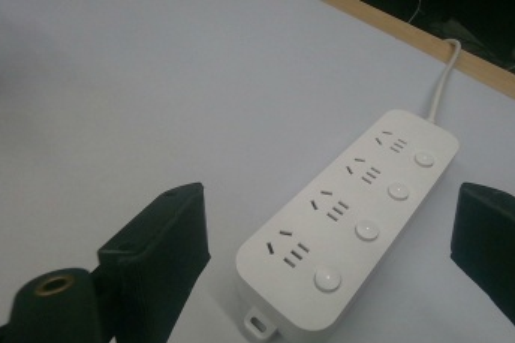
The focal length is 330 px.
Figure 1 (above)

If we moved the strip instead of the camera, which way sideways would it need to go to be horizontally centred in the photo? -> Left
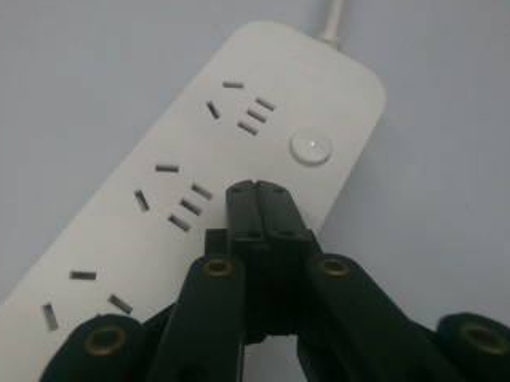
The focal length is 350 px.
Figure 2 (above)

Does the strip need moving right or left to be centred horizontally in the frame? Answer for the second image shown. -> Right
